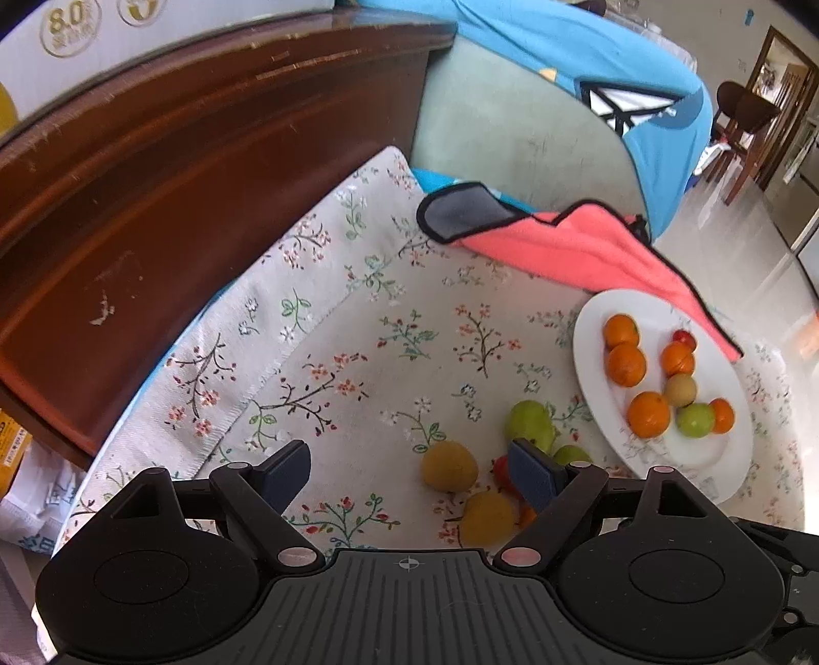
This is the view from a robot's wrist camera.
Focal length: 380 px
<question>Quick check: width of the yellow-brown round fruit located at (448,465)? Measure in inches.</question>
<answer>1.2</answer>
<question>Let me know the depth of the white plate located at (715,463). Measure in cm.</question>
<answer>22.4</answer>
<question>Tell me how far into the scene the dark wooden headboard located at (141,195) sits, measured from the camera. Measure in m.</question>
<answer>0.133</answer>
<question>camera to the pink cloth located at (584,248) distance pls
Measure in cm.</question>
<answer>31.1</answer>
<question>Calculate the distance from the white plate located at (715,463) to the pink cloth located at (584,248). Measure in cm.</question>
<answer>22.0</answer>
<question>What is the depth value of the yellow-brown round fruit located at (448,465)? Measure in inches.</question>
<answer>7.5</answer>
